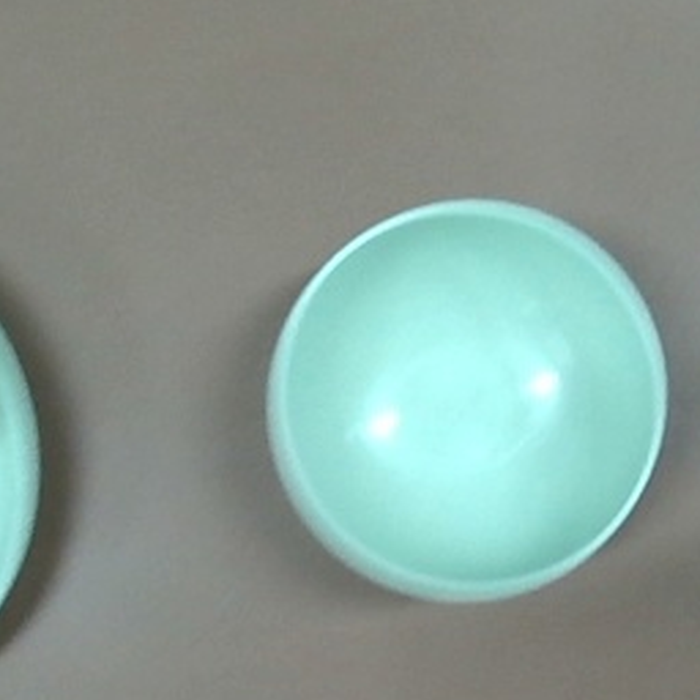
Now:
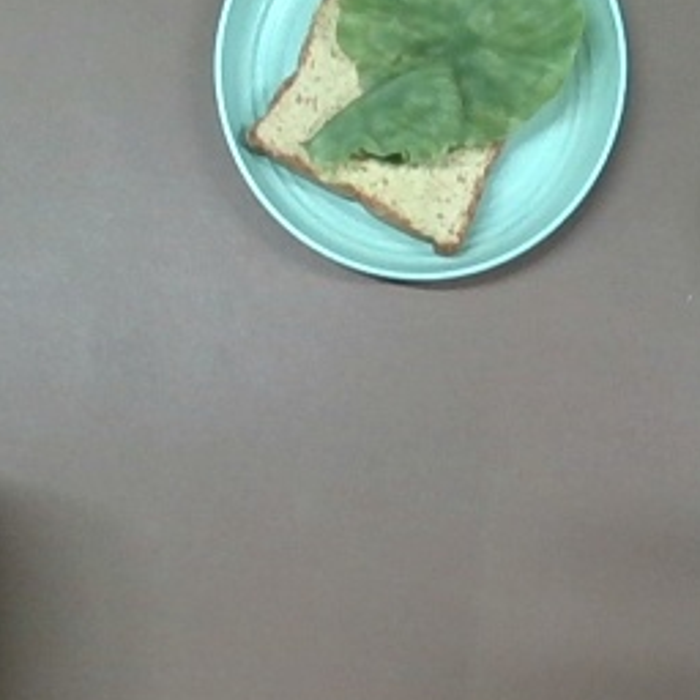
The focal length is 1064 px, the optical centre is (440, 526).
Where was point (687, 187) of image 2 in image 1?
[171, 470]
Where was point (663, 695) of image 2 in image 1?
out of view
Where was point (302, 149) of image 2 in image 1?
out of view
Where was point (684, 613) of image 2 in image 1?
out of view
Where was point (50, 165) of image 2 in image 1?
out of view
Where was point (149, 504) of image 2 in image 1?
out of view
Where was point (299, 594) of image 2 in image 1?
out of view
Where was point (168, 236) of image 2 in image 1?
out of view
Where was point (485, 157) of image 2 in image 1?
out of view
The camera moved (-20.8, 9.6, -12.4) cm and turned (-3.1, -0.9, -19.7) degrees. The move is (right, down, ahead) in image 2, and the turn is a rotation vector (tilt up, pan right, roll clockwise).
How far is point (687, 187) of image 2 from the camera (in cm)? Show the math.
In image 1: (171, 470)
Lens distortion: small
Corrected for the turn = (171, 470) rotated by (3.1, 0.9, 19.7) degrees = (231, 328)
Disparity in x = 231 - 687 = -456 px
Pixels from centre = 231 - 440 = -209 px
Depth = (focal length × move right - pixels from centre × move ahead) / disparity = (1064 × (-20.8) - (-209) × (-12.4)) / (-456) = (-22131.2 - 2591.6) / (-456) = -24722.8 / (-456) = 54.2 cm
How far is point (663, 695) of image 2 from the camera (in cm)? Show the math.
In image 1: out of view, so can't triangulate
Estimated depth ≈ 56.7 cm
